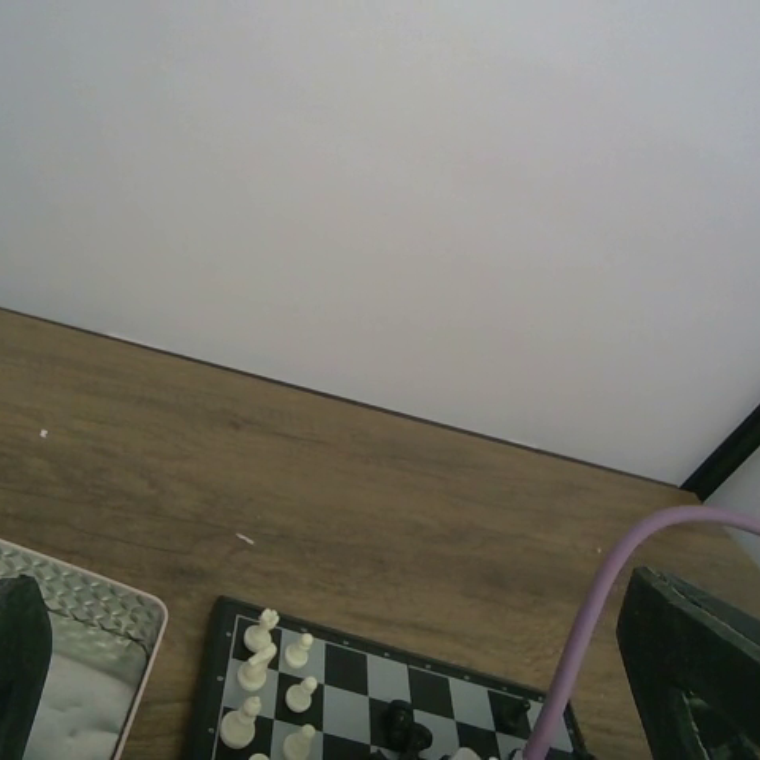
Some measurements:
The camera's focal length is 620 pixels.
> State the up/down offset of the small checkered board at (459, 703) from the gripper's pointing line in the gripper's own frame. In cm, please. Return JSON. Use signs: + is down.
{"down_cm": 31.0}
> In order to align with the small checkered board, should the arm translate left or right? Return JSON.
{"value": "right"}
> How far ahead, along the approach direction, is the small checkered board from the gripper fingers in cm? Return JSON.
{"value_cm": 22.5}
